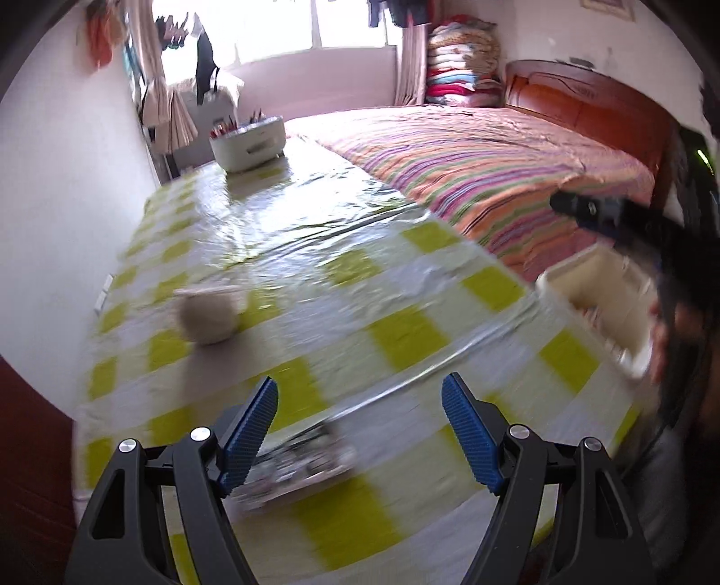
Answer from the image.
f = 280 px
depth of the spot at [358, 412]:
0.190m
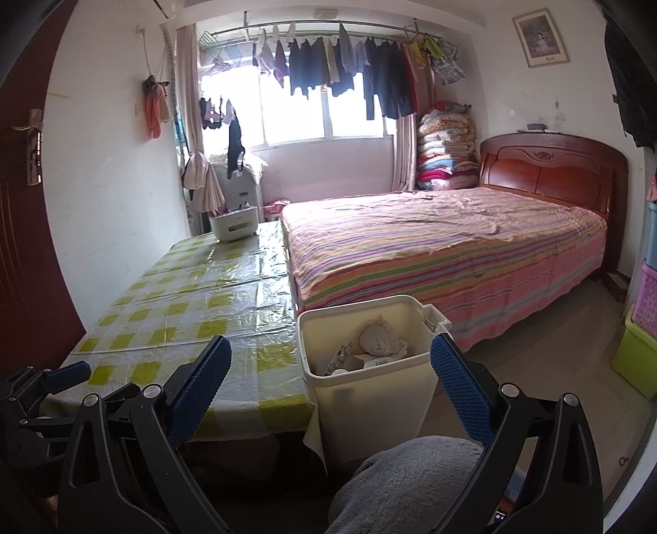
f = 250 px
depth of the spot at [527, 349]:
0.794m
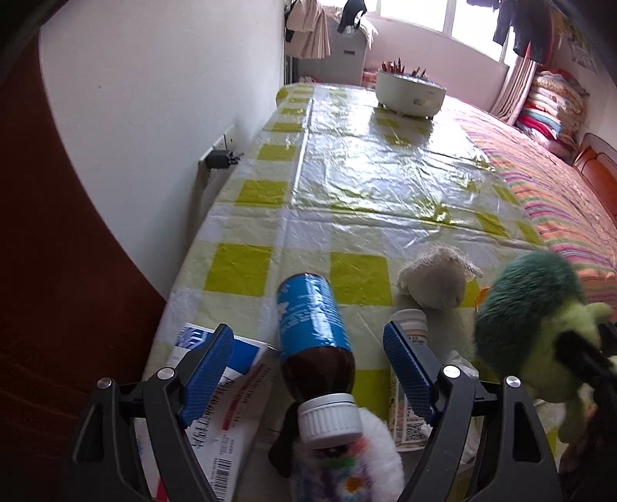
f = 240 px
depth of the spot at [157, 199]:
0.399m
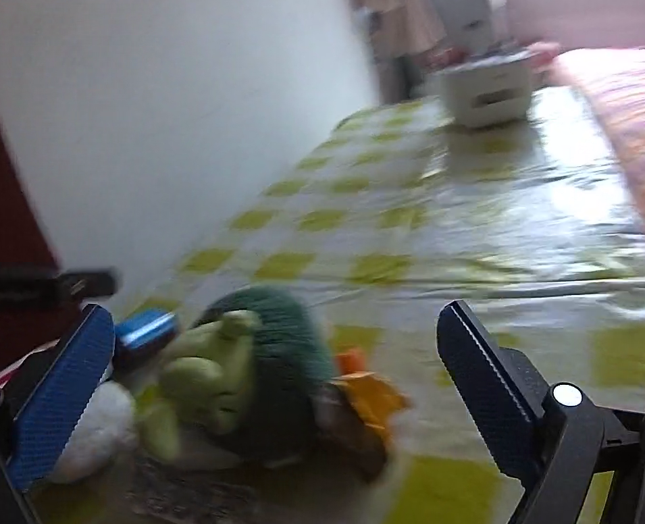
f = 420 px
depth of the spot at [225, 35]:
0.862m
